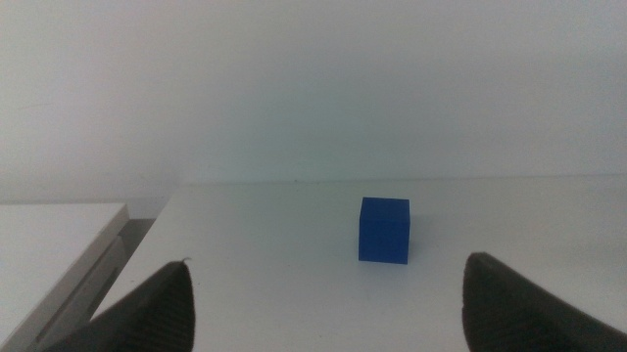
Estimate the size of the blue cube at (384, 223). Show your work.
Real size ~ 6.7 cm
Endpoints: (382, 261), (386, 199)
Size in pixels = sqrt((386 - 382)**2 + (261 - 199)**2) = 62 px
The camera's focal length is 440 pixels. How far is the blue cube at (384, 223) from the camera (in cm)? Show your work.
Distance from the camera = focal length * real size / size in pixels = 440 * 6.7 / 62 = 47.5 cm
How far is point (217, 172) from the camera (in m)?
0.64
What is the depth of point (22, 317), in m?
0.40
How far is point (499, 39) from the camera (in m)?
0.56
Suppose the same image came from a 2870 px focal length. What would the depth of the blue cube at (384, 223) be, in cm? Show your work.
Distance from the camera = focal length * real size / size in pixels = 2870 * 6.7 / 62 = 310.1 cm
